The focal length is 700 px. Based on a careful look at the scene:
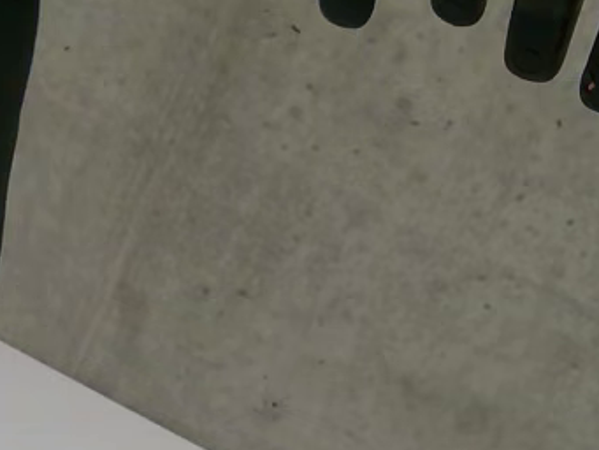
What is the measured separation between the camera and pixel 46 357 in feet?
2.451

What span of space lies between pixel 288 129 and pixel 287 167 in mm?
38

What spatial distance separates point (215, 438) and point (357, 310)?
20.3 centimetres

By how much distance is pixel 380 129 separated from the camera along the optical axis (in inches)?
26.33

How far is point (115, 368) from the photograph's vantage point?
2.408 ft

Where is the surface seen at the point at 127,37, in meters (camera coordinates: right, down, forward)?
(-0.173, -0.188, 0.715)

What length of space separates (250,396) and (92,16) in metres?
0.419

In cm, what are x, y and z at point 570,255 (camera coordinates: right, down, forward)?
(25.3, 2.9, 63.9)

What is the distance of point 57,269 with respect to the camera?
0.742 meters

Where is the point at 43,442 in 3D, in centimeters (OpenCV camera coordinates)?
(-22.5, 19.1, 60.4)

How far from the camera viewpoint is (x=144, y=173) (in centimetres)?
71.8

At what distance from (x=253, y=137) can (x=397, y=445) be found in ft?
1.109

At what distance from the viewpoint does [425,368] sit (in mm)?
670

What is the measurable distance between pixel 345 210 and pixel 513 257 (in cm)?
16.7

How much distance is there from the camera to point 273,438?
2.305ft

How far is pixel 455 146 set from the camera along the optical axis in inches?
25.81

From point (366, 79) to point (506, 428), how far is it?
36.3 cm

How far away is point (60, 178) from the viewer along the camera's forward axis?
0.736 meters
